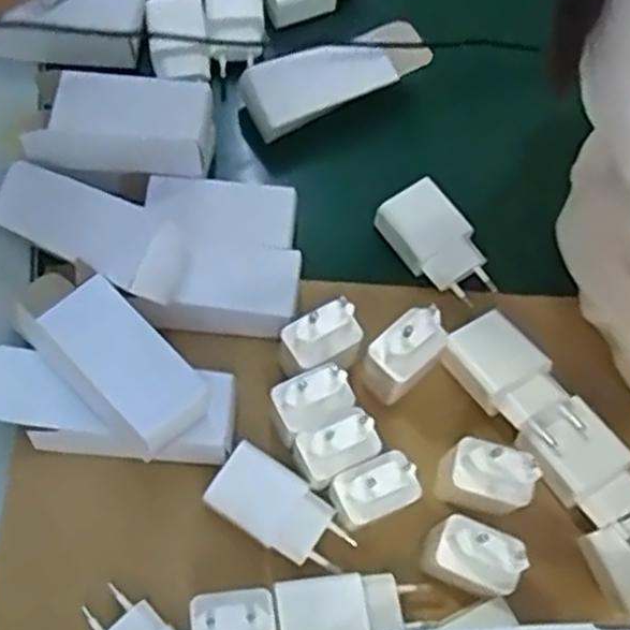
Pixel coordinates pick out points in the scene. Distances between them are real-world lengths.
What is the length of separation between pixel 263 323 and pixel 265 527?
0.113 meters

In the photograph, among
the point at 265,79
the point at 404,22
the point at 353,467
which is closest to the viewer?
the point at 353,467

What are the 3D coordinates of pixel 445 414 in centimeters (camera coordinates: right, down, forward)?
(7.2, 5.7, 45.0)

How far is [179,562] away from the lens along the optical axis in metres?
0.408

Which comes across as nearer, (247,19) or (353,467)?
(353,467)

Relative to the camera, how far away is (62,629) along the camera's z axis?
0.396m

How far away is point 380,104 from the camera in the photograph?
20.73 inches

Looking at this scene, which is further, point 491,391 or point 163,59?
point 163,59

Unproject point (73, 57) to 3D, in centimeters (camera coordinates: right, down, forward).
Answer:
(-17.2, -18.1, 53.9)

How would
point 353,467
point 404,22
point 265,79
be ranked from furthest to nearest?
1. point 404,22
2. point 265,79
3. point 353,467

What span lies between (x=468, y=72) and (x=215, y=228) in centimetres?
20.3

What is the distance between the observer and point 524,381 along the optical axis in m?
0.424

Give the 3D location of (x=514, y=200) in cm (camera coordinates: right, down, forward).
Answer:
(12.4, -7.2, 51.8)

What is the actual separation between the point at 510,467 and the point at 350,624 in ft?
0.360

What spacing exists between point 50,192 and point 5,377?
0.394 ft

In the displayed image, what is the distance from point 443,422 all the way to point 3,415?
0.242 metres

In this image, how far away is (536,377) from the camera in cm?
42.6

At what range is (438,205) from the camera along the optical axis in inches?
18.92

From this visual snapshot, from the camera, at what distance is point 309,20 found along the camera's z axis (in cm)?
55.2

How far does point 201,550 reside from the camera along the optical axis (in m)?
0.415

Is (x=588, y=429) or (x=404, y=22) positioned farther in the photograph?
(x=404, y=22)

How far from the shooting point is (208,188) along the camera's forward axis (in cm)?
46.5

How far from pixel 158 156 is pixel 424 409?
0.692 ft
